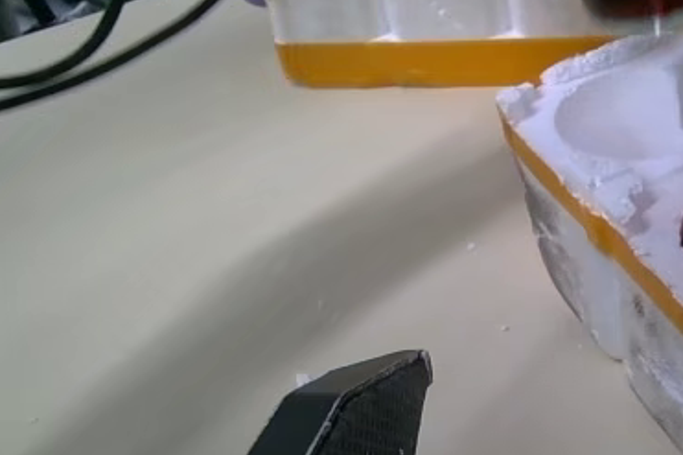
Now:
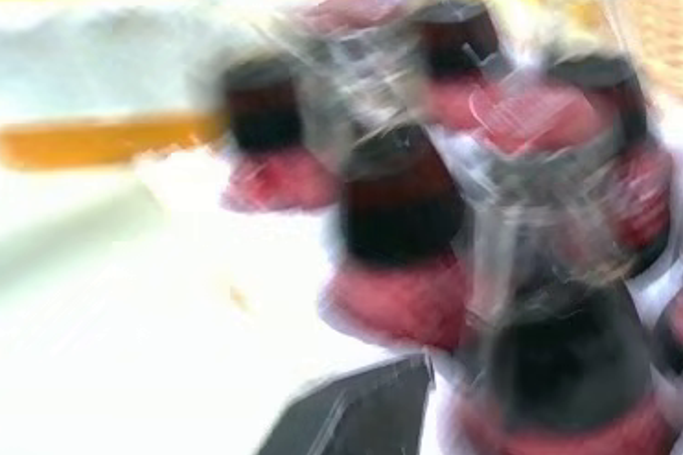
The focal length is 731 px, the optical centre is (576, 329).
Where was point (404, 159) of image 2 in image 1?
out of view
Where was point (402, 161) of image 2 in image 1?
out of view
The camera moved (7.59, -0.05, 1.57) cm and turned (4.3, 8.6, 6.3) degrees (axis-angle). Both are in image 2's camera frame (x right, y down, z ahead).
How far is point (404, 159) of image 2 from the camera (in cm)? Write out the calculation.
In image 1: out of view, so can't triangulate
Depth by eye ≈ 20.0 cm
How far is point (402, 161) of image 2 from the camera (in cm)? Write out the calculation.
In image 1: out of view, so can't triangulate
Depth by eye ≈ 19.9 cm
